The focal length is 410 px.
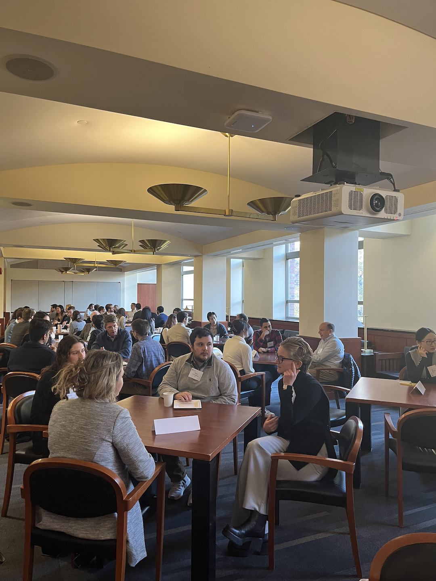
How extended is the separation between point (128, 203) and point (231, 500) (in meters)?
3.51

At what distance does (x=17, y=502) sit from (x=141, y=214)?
11.4ft

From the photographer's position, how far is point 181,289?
1502 centimetres

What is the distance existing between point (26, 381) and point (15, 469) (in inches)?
28.8

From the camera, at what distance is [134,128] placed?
387 centimetres

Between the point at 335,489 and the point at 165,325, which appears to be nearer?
the point at 335,489

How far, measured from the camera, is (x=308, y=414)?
2312mm

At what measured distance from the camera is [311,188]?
530cm

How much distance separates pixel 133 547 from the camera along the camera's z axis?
1717 mm

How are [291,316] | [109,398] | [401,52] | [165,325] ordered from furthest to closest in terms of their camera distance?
1. [291,316]
2. [165,325]
3. [401,52]
4. [109,398]

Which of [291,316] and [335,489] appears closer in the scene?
[335,489]

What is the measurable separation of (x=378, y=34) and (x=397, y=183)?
8.48 ft

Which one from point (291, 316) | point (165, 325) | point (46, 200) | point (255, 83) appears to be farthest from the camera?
point (291, 316)

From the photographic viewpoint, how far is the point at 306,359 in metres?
2.49

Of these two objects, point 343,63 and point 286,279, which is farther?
point 286,279

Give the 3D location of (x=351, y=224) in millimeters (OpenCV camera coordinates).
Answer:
(1071, -525, 3279)

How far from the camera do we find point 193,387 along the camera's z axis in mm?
3041

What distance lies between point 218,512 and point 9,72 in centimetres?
281

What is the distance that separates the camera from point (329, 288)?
5879mm

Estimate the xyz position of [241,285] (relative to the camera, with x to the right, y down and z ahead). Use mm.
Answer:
(720, -157, 12719)

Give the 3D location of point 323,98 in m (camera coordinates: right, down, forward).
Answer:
(0.58, -1.07, 2.27)

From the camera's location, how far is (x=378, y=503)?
2826 millimetres

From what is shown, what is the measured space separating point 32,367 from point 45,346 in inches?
8.6
